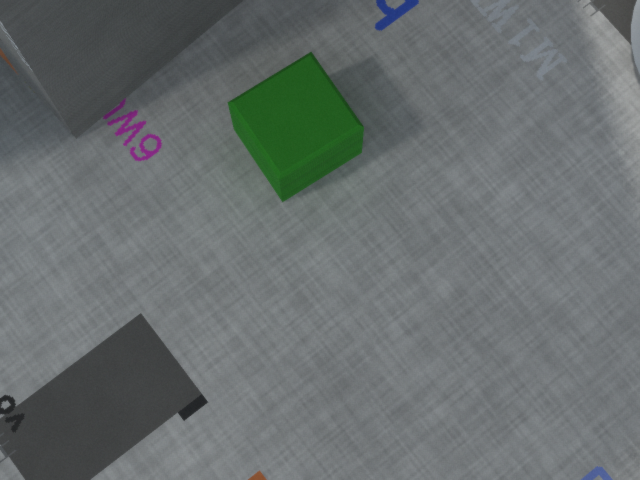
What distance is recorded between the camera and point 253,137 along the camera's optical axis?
384mm

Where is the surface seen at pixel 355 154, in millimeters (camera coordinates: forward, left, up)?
(408, -12, 30)

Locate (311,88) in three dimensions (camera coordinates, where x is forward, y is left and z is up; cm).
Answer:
(38.7, 0.3, 5.0)

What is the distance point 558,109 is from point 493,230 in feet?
0.166

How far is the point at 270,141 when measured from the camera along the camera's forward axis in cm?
38.3

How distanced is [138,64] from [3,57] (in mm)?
52

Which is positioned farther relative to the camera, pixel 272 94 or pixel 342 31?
pixel 342 31

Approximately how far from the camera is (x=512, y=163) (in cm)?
41.1

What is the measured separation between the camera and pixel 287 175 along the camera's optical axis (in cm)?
38.2

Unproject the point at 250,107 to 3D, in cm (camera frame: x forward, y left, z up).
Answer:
(38.6, 2.3, 4.4)

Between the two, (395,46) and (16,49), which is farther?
(395,46)

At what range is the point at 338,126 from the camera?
1.259 ft

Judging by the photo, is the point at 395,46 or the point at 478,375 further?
the point at 395,46

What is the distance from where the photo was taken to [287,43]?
0.423 meters

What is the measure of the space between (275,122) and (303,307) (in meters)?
0.064

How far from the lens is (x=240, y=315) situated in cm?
39.9

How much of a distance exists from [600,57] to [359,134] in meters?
0.098

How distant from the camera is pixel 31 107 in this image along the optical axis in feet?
1.371

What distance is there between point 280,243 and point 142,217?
0.049m

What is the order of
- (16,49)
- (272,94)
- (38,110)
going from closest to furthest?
(16,49)
(272,94)
(38,110)

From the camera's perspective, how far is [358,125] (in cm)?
38.4

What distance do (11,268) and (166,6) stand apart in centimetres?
10.4

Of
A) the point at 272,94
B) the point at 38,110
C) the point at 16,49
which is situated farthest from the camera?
the point at 38,110
